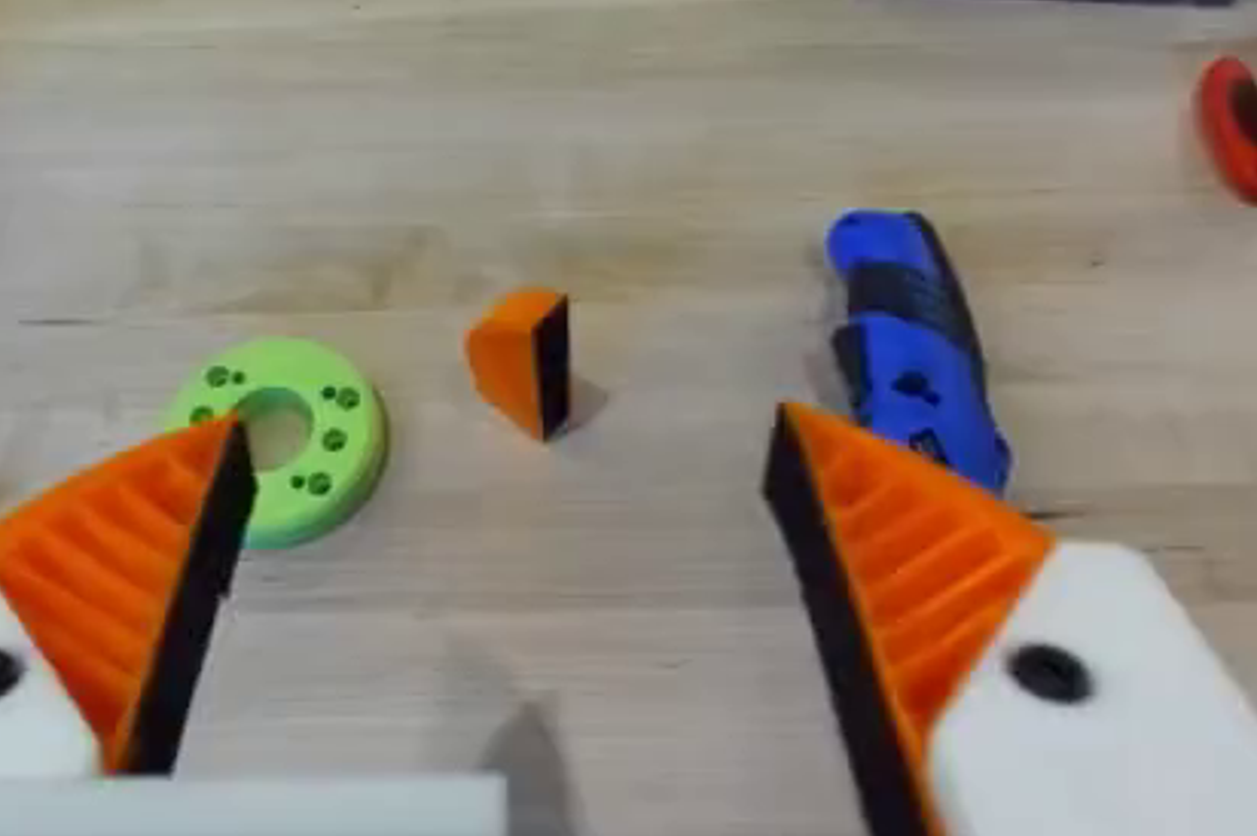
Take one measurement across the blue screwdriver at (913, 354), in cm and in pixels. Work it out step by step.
Actual size ≈ 5.2 cm
Edges: (841, 375), (976, 337)
Apparent size = √((976 − 841)² + (375 − 337)²) = 140 px
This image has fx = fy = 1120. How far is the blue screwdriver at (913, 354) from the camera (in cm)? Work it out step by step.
Depth = focal length × actual size / apparent size = 1120 × 5.2 / 140 = 41.6 cm
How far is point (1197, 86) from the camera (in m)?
0.52
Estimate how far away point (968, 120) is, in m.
0.52
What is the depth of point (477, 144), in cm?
54.3
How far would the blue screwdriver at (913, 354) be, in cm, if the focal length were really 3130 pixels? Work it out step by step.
Depth = focal length × actual size / apparent size = 3130 × 5.2 / 140 = 116.3 cm
